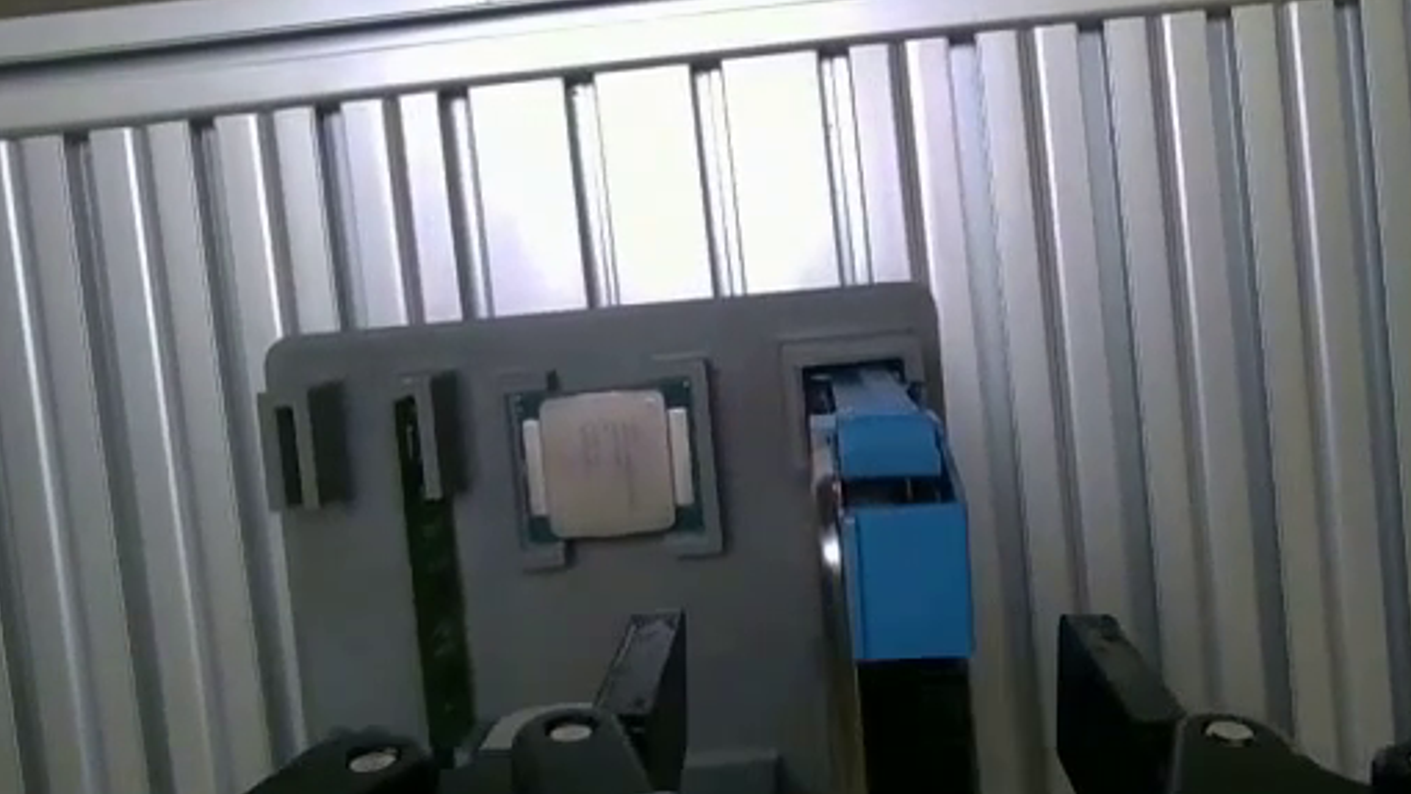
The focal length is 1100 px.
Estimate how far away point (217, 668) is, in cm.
33.6
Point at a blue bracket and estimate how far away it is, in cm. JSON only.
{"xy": [908, 579], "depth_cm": 17.7}
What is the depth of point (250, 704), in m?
0.336
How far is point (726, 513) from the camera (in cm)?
32.2
